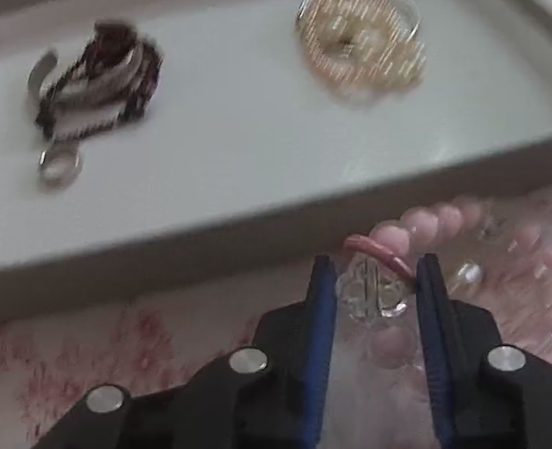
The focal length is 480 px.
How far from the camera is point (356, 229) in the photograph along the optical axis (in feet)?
0.515

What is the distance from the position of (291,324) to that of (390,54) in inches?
6.54

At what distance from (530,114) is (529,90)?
0.019 metres

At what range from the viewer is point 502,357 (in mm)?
75

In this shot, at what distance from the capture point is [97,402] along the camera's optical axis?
0.247 ft

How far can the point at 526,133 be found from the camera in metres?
0.192

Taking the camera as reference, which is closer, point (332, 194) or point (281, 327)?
point (281, 327)

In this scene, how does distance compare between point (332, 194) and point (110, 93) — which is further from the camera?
point (110, 93)

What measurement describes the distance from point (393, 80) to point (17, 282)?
0.182 metres

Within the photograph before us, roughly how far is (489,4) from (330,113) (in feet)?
0.452

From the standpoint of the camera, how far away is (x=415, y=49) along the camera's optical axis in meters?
0.218

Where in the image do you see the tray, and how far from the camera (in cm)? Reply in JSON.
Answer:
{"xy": [240, 214], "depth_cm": 13.5}

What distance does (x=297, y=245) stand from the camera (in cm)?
15.5

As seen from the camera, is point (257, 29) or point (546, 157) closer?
point (546, 157)

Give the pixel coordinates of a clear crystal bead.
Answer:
[374, 293]

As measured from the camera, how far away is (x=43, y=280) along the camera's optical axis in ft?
0.455

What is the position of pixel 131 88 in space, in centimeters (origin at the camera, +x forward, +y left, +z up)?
(21.8, 7.2, 6.3)

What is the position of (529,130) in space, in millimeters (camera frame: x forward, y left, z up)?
(193, -116, 42)

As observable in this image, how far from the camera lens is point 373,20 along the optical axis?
8.82 inches
